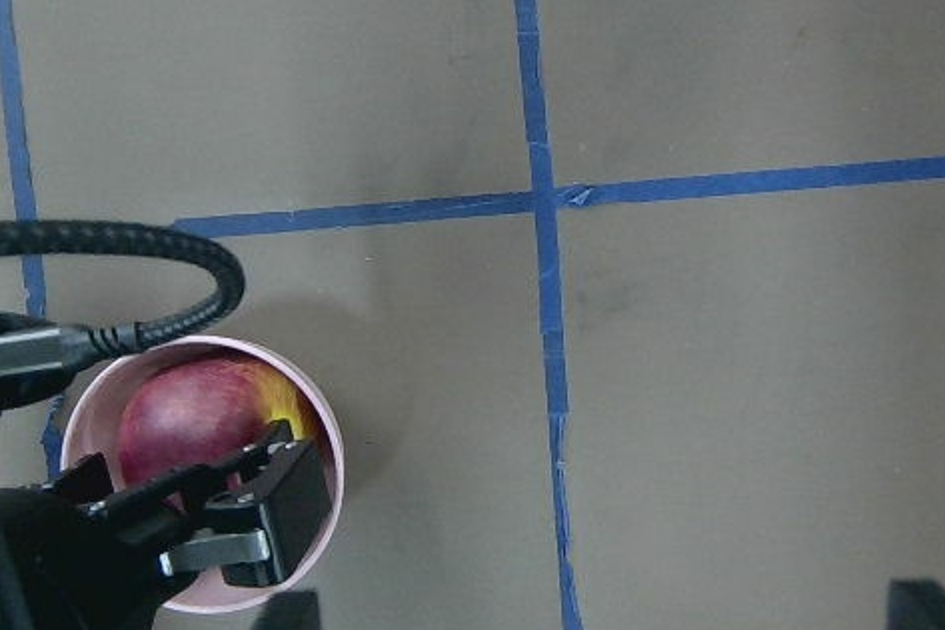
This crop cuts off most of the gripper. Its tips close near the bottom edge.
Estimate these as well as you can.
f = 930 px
How far does the apple at pixel (212, 405) sit to either side of the jaws? Reply in plain English. Seen from the wrist camera, the apple at pixel (212, 405) is offset from the fingertips by 14.0 centimeters left.
How much more forward travel do the fingers need to be level with the apple at pixel (212, 405)? Reply in plain English. In the pointing direction, the distance still to close between the jaws and the apple at pixel (212, 405) is 20.8 centimeters.
